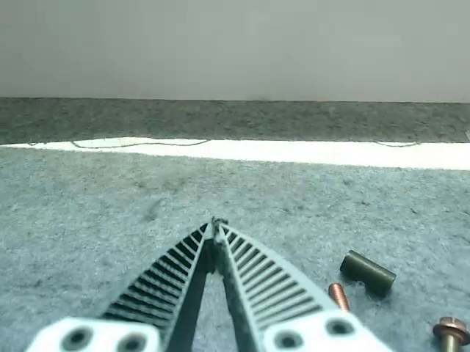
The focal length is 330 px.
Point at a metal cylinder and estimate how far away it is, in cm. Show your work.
Pixel: (377, 279)
Opposite edges: (362, 281), (373, 262)
Span in the image = √((373 − 362)² + (281 − 262)²) = 22 px
Physical span ≈ 1.5 cm
Distance = focal length × physical span / span in the image = 330 × 1.5 / 22 = 22.5 cm
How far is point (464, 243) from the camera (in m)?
0.27
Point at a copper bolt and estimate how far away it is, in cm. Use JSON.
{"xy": [336, 293], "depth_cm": 22.6}
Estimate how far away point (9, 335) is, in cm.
20.8
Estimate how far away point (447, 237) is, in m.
0.27
